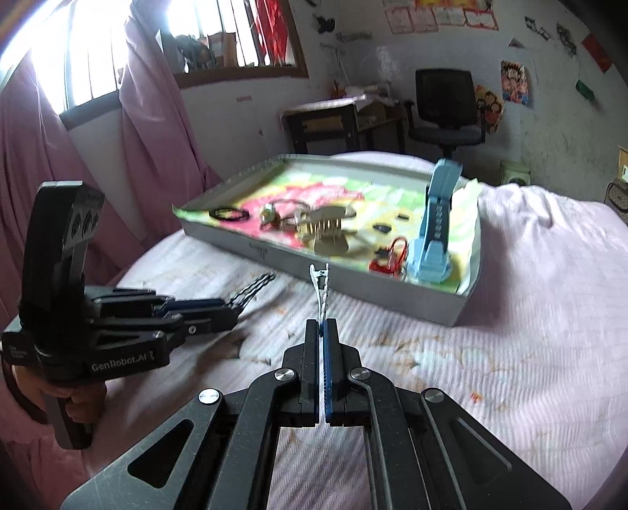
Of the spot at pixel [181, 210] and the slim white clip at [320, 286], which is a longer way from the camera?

The spot at pixel [181, 210].

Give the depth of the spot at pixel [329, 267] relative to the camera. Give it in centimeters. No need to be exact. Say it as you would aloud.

Eighteen centimetres.

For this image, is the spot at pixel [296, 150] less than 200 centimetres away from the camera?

Yes.

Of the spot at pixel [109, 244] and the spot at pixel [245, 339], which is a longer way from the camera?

The spot at pixel [109, 244].

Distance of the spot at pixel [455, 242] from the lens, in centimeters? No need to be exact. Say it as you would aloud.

Twenty-three centimetres.

